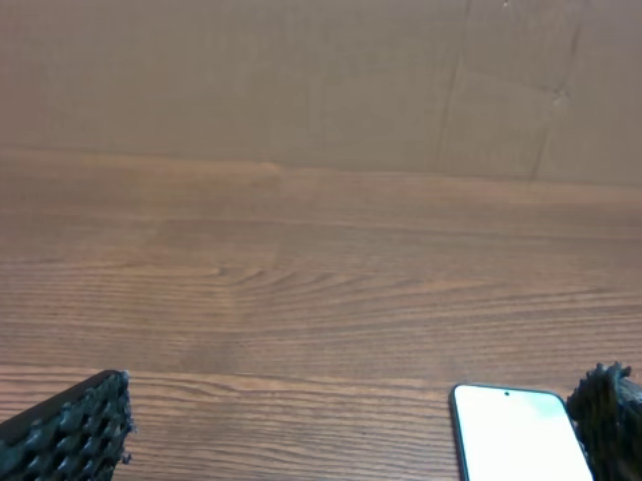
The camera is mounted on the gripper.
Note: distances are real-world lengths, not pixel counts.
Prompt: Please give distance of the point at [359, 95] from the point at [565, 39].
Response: 26.5 cm

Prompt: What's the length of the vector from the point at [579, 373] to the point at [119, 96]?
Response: 59.7 cm

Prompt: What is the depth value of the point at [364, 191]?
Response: 55.4 cm

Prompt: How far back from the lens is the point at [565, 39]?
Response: 52.6 cm

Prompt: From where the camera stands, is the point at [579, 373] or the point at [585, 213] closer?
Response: the point at [579, 373]

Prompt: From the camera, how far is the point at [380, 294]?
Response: 38.0 cm

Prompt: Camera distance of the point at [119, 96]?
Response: 57.4 cm

